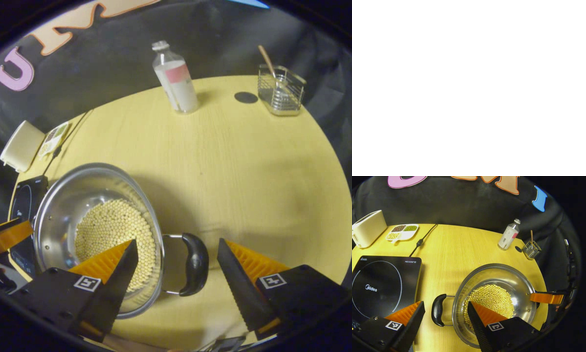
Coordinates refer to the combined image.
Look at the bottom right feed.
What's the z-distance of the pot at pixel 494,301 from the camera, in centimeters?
24.5 centimeters from the camera.

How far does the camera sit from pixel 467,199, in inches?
12.9 inches, roughly.

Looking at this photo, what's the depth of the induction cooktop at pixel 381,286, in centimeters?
It's about 13.9 centimeters away.

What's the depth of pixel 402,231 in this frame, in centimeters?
It's roughly 33.0 centimeters from the lens.

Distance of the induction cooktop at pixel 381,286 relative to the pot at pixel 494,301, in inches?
Best guess: 12.6 inches.

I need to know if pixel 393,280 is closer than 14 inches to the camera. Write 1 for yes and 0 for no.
1

